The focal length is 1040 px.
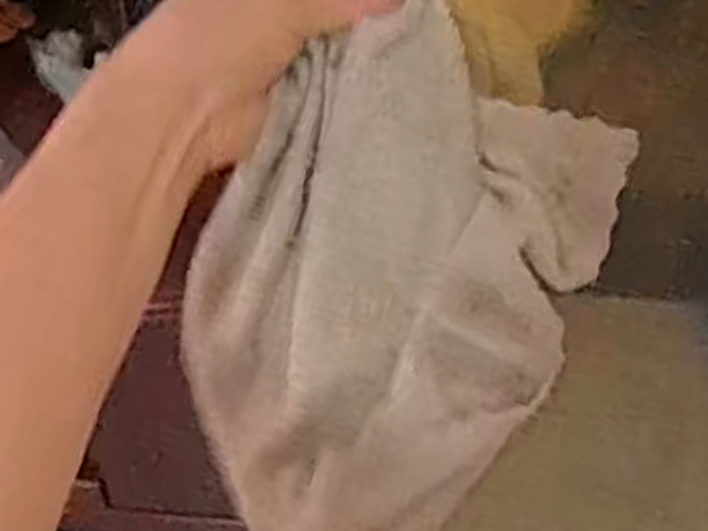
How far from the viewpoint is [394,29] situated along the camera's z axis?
397mm

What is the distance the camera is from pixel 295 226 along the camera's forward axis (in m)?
0.426

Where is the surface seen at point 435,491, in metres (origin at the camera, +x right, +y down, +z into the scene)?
(0.031, 0.088, 0.414)

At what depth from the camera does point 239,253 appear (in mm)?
436

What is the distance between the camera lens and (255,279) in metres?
0.435

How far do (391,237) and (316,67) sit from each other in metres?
0.073

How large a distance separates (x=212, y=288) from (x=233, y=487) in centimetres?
8.6

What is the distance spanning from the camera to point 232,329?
446 millimetres

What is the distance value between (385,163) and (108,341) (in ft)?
0.425

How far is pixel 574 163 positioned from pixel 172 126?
0.160 metres

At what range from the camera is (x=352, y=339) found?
0.428 meters

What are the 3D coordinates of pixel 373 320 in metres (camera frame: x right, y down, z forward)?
(0.007, 0.022, 0.428)

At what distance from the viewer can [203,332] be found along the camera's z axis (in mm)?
454

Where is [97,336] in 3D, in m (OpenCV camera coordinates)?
(-0.084, 0.023, 0.336)

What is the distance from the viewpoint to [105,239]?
0.347m

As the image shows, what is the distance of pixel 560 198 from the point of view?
414 mm
